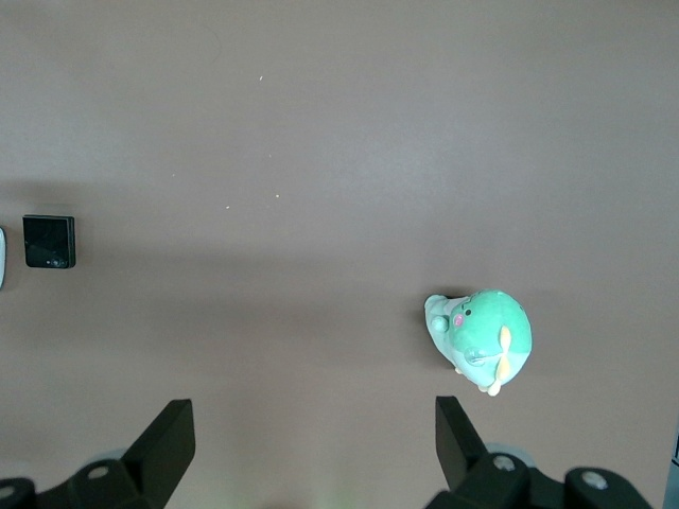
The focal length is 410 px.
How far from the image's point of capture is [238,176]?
2.117 ft

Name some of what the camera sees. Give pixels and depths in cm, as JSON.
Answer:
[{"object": "phone", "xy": [49, 243], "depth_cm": 64.7}]

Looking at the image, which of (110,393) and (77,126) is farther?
(110,393)

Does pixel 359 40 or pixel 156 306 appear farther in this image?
pixel 156 306

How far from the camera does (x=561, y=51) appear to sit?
616mm

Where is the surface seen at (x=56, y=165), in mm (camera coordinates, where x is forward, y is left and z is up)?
(644, 452, 143)

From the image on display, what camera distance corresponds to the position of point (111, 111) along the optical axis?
633 millimetres

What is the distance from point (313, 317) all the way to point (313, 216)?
16.5 centimetres

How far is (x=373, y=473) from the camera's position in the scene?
71.1cm

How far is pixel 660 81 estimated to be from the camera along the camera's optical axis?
621 mm

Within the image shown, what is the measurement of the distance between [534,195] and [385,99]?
0.28m

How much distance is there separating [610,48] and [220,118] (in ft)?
1.98

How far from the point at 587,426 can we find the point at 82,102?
98.3cm

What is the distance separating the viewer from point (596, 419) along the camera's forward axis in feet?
2.28

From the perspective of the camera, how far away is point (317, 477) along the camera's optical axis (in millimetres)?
713

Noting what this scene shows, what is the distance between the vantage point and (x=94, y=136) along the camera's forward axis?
638 mm

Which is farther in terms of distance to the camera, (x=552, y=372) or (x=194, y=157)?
(x=552, y=372)

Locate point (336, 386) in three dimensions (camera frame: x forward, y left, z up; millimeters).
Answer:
(690, 9, -219)
